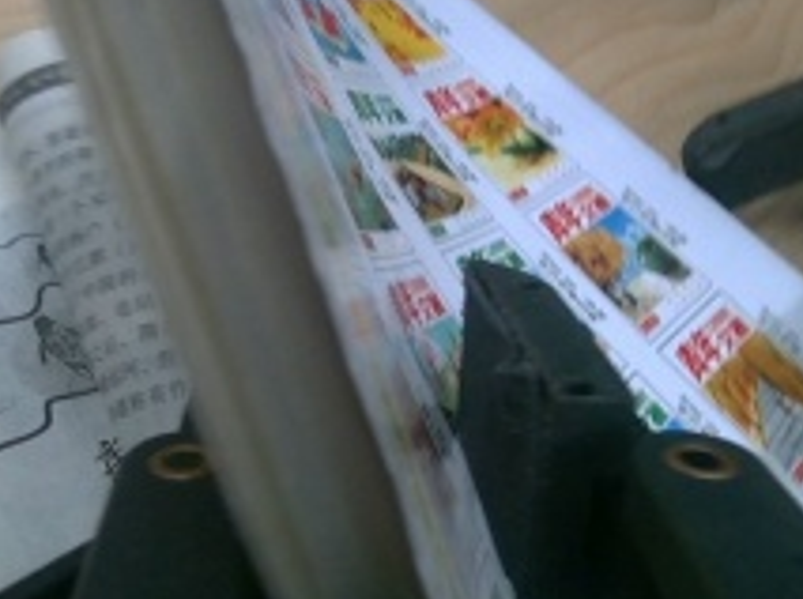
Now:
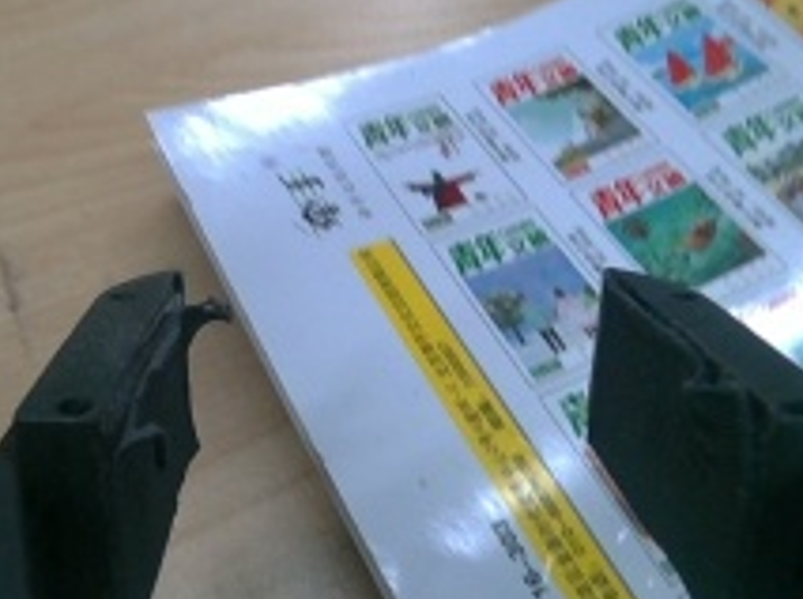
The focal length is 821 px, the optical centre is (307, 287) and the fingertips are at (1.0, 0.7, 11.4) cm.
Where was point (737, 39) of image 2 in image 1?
[340, 20]
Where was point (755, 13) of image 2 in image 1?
[348, 10]
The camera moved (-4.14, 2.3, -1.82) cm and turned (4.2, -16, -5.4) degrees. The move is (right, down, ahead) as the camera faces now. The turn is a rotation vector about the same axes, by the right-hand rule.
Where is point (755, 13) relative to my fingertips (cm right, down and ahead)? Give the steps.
Same point in image 1: (348, 10)
Lens distortion: small
Corrected for the turn = (348, 10) rotated by (-4.2, 16, 5.4) degrees = (608, 78)
Shift in x = 608 − 755 = -147 px
Pixels from centre = 608 − 307 = 301 px
Depth = (focal length × move right − pixels from centre × move ahead) ÷ shift = (821 × (-4.14) − 301 × (-1.82)) ÷ (-147) = (-3398.94 − (-547.82)) ÷ (-147) = -2851.12 ÷ (-147) = 19.4 cm
Right of the camera = (x − centre x) × depth ÷ focal length = (755 − 307) × 19.4 ÷ 821 = 10.6 cm
Down from the camera = (y − centre y) × depth ÷ focal length = (13 − 287) × 19.4 ÷ 821 = -6.5 cm
Offset = (right, down, depth) − fingertips = (10.6, -6.5, 19.4) − (1.0, 0.7, 11.4) = (9.6, -7.2, 8.0) cm
Between the fingers? no
